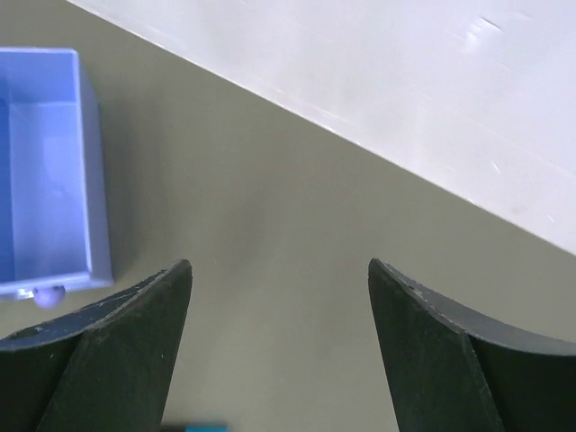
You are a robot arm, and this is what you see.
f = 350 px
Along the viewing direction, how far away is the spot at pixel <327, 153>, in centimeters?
Approx. 35.4 centimeters

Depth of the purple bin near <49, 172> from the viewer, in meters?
Approx. 0.296 meters

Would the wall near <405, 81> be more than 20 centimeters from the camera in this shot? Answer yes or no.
Yes

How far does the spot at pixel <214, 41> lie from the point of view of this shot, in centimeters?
Approx. 30.4 centimeters

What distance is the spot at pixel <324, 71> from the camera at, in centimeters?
Approx. 28.6 centimeters

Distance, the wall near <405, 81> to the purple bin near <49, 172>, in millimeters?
Approx. 299 millimeters

